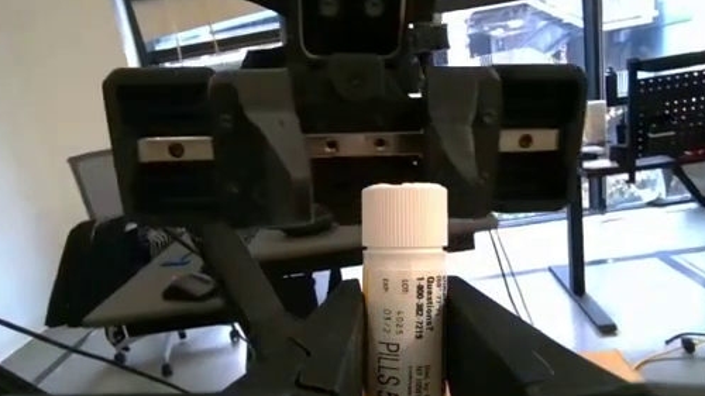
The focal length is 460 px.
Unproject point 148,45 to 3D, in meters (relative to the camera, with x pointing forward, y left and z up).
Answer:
(3.130, 1.373, 1.024)

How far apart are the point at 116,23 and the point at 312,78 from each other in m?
3.426

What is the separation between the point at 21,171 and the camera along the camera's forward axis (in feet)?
8.585

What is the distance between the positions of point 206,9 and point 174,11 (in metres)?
0.216

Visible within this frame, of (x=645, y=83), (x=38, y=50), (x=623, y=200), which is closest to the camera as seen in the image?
(x=645, y=83)

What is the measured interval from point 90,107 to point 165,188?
3245 mm

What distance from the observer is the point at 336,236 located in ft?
2.841

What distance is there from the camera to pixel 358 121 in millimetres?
181

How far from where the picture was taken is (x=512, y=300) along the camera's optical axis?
2543 millimetres

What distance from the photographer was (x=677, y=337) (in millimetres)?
1973

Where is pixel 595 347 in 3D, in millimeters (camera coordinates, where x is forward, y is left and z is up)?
(2009, -1100, -676)

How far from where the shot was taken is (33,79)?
2708 mm

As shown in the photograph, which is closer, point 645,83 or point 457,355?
point 457,355

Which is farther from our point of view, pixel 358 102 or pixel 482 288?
pixel 482 288

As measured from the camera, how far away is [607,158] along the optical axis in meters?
2.039

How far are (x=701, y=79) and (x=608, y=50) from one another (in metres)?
1.586

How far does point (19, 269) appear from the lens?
8.356ft

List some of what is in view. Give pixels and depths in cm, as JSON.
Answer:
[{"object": "labelled bottle", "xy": [403, 247], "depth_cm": 9.2}]
